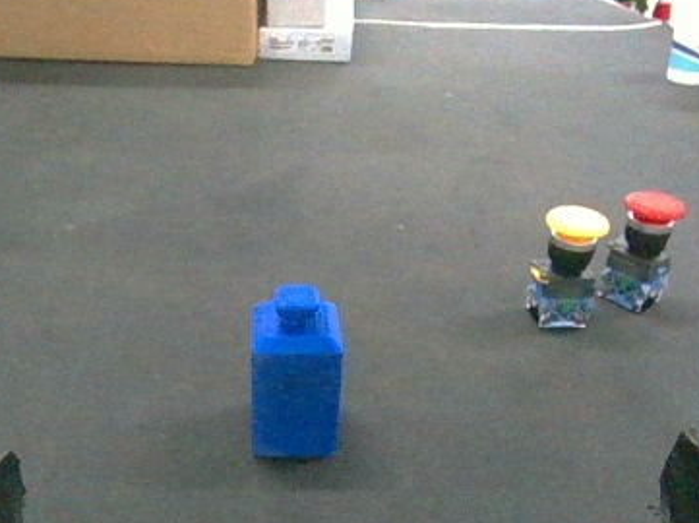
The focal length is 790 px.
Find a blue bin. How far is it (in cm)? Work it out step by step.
Pixel: (299, 336)
Edges: (298, 283), (298, 458)
Apparent size = 458 − 283 = 175 px
True size ≈ 9.4 cm
Distance from the camera = focal length × true size ÷ apparent size = 790 × 9.4 ÷ 175 = 42.4 cm
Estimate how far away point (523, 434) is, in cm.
43.9
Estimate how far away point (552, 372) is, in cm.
49.0
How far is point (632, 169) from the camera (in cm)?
81.9
